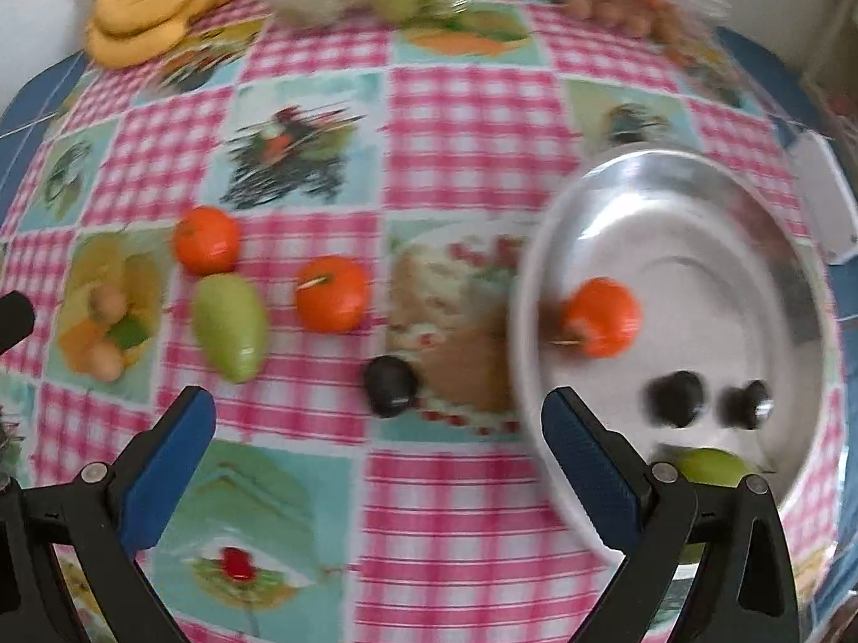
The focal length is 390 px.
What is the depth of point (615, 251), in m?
0.181
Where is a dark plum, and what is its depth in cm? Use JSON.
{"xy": [389, 384], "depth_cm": 15.6}
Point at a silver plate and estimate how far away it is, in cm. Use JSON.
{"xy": [676, 236], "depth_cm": 17.9}
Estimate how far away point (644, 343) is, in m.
0.164
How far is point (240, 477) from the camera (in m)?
0.165
